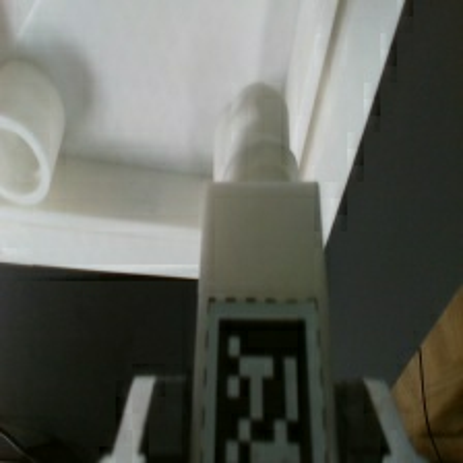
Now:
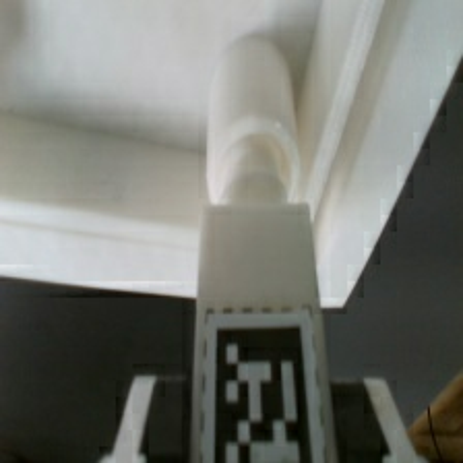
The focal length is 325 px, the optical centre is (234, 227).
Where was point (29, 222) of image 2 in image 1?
[94, 231]
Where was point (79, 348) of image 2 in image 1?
[113, 335]
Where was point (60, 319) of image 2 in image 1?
[100, 311]
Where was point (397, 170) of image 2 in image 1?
[338, 184]
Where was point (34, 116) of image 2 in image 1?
[93, 159]
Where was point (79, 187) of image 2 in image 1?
[127, 206]
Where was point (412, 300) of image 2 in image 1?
[373, 283]
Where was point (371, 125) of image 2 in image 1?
[317, 156]
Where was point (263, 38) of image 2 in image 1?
[249, 100]
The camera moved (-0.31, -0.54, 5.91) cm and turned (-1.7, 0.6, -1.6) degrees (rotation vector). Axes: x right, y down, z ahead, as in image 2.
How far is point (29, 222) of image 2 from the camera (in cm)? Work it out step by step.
In image 1: (94, 231)
Lens distortion: small
With the camera's turn undone = (94, 231) rotated by (1.7, -0.6, 1.6) degrees = (90, 217)
Parallax in x = 90 - 29 = 61 px
Pixels from centre = 90 - 234 = -144 px
Depth = (focal length * move right - pixels from centre * move ahead) / parallax = (325 * (-0.31) - (-144) * 5.91) / 61 = (-100.75 - (-851.04)) / 61 = 750.29 / 61 = 12.3 cm
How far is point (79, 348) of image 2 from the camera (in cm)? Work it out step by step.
In image 1: (113, 335)
Lens distortion: small, but non-square pixels can throw off triangulation
Depth ~ 22.3 cm
